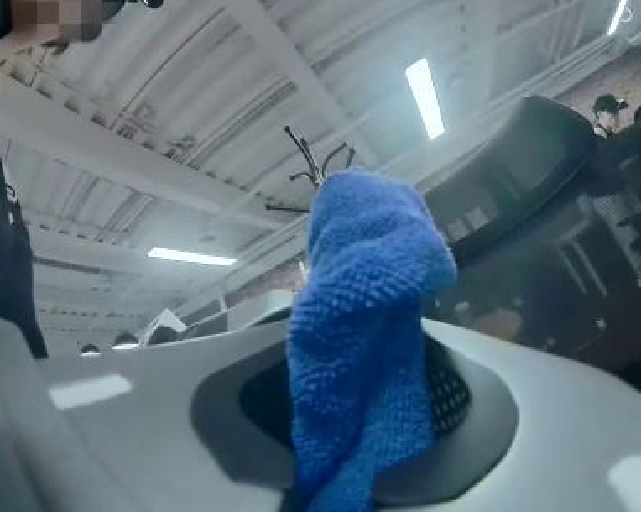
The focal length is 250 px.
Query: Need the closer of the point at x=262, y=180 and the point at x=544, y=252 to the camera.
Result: The point at x=544, y=252.
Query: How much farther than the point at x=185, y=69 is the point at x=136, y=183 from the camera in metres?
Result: Around 0.51 m.
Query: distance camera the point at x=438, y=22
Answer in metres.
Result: Around 1.38 m.
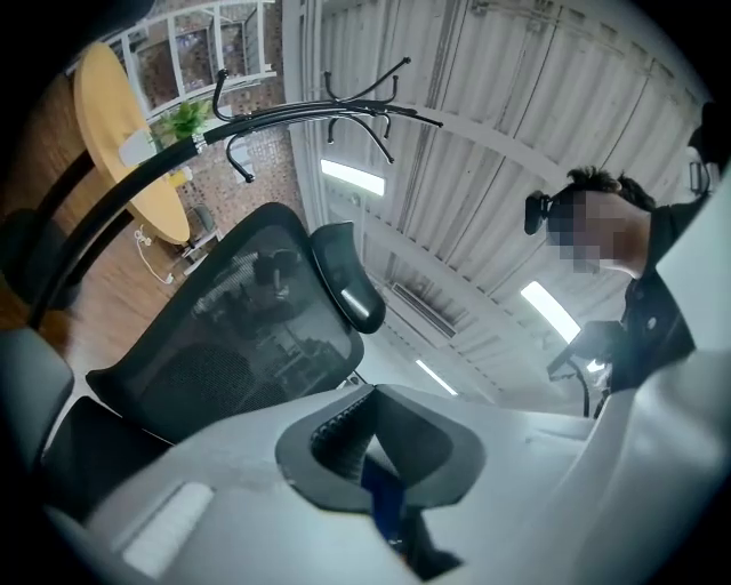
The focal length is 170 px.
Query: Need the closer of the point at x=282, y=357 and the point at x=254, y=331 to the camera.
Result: The point at x=254, y=331.
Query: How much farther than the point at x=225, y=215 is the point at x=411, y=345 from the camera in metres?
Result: Around 1.72 m.
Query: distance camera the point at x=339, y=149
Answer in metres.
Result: Around 1.95 m.
